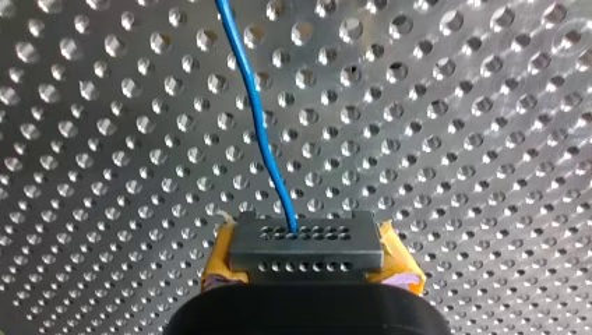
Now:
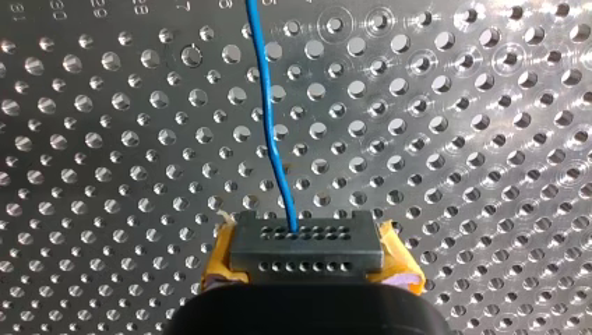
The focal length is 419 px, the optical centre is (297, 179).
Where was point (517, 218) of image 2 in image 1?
out of view
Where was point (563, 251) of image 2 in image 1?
out of view
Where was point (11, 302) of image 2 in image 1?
out of view
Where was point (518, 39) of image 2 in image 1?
out of view
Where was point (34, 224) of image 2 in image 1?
out of view
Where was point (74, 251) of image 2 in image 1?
out of view
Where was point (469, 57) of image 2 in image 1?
out of view
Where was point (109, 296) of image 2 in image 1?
out of view
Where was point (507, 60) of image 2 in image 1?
out of view
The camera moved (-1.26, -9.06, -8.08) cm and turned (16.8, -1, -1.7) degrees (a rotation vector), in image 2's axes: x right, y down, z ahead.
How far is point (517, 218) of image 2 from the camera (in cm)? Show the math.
Same point in image 1: out of view, so can't triangulate
Depth by eye ≈ 23.1 cm
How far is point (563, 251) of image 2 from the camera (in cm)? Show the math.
Same point in image 1: out of view, so can't triangulate
Depth by eye ≈ 23.9 cm
